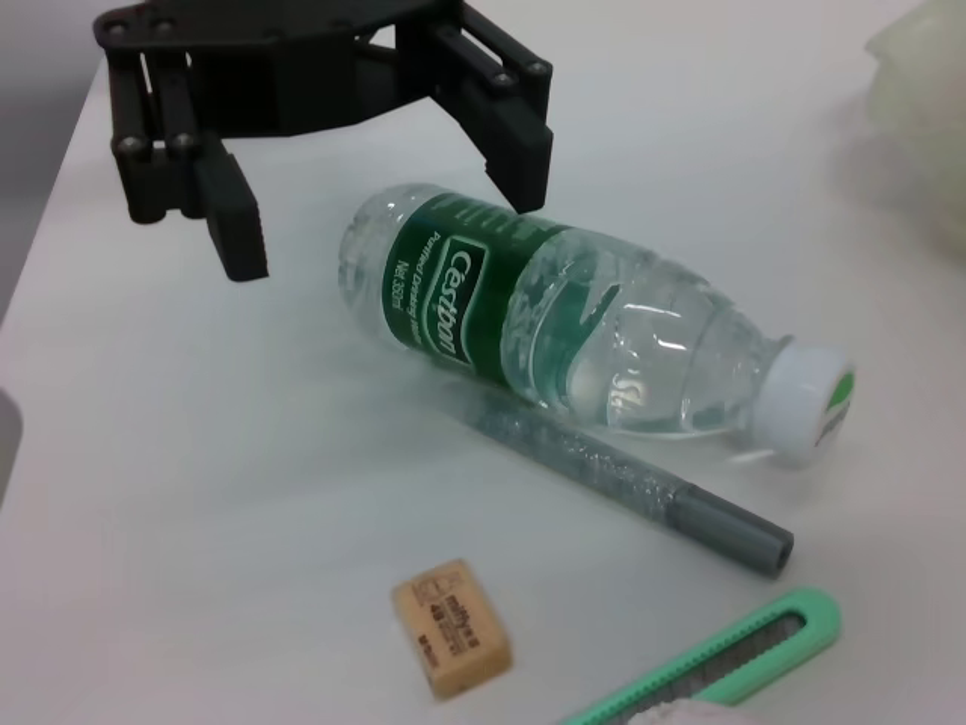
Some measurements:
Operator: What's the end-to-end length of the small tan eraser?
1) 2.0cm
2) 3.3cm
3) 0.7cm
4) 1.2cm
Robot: 2
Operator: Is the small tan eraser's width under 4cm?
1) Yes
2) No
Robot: 1
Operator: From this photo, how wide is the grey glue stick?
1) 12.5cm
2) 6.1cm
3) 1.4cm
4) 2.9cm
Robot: 3
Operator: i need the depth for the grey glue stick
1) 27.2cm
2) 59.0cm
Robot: 1
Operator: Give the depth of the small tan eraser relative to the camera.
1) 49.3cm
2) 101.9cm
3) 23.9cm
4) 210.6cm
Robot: 3
